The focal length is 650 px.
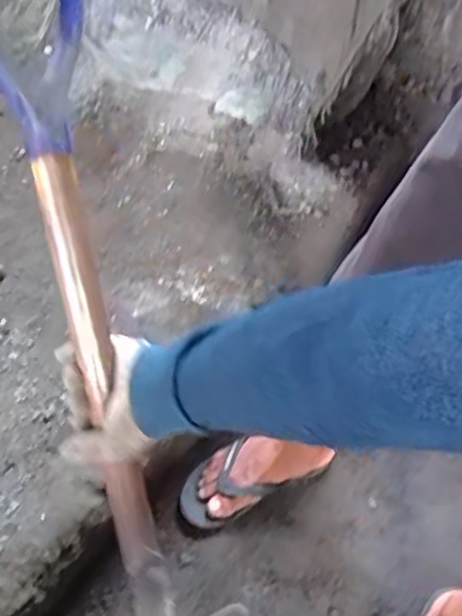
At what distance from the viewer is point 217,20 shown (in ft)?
3.850

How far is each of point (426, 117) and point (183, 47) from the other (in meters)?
0.480

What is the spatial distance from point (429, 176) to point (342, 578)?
0.632m

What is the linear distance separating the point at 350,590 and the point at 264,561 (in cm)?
13.2

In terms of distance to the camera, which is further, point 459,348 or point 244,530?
point 244,530

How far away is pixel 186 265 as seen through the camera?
3.372ft

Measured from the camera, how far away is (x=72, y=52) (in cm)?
55.0

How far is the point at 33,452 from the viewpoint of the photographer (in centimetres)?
84.4

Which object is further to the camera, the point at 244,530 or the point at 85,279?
the point at 244,530

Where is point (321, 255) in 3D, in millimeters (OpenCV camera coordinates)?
(148, -85, 1132)

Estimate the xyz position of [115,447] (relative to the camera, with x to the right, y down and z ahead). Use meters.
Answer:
(-0.106, 0.128, 0.573)

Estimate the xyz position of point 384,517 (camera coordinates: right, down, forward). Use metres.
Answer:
(0.236, 0.329, 1.021)

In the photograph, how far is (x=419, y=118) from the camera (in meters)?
1.305

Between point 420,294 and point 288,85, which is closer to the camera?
point 420,294

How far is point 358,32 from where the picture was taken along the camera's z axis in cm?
111.1

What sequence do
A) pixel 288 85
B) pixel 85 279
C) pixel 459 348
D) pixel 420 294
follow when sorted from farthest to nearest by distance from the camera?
pixel 288 85
pixel 85 279
pixel 420 294
pixel 459 348

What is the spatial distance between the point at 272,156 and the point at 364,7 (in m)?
0.262

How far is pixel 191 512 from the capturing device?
99.7 cm

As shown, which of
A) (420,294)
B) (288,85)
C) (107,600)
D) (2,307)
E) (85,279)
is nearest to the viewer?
(420,294)

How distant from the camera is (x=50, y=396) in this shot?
88.9 centimetres

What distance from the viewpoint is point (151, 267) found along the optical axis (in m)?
1.039

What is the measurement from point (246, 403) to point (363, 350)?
12.6cm

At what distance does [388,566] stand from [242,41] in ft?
2.919
